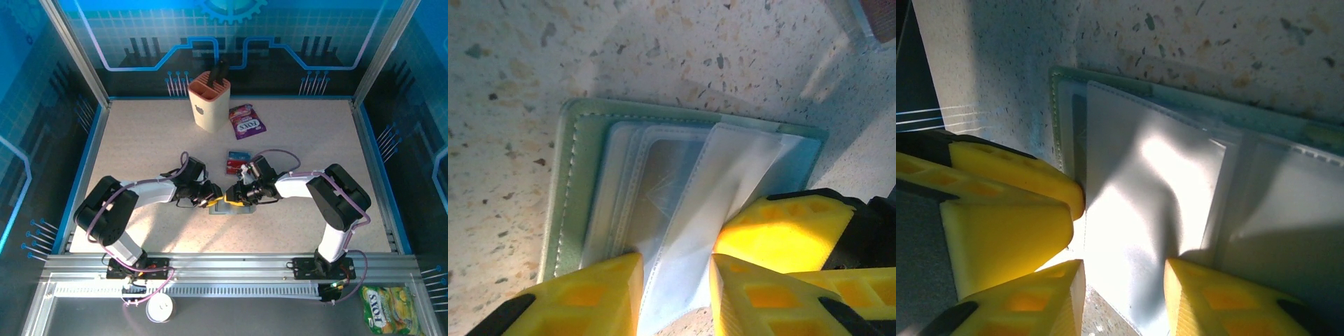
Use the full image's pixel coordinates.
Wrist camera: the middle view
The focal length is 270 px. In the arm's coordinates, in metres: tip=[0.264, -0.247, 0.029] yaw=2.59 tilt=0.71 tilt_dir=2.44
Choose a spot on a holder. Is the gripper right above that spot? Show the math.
Holder: at (567, 203)
Going straight down, the gripper lands at: (657, 249)
Error right in the image ≈ -0.024 m
Error up in the image ≈ 0.031 m
Image right, in the arm's axes = (cos(yaw), sin(yaw)) = (cos(2.59), sin(2.59)) = (-0.852, 0.524)
Image up, in the arm's axes = (-sin(yaw), cos(yaw)) = (-0.524, -0.852)
Move = error right * image right + error up * image up = -0.024 * (-0.852, 0.524) + 0.031 * (-0.524, -0.852) = (0.004, -0.039) m
New position = tip + move = (0.264, -0.247) + (0.004, -0.039) = (0.268, -0.286) m
Length of the move = sqrt(0.004^2 + (-0.039)^2) = 0.039 m
Lined up (within 0.02 m)? 0.039 >= 0.02, so no
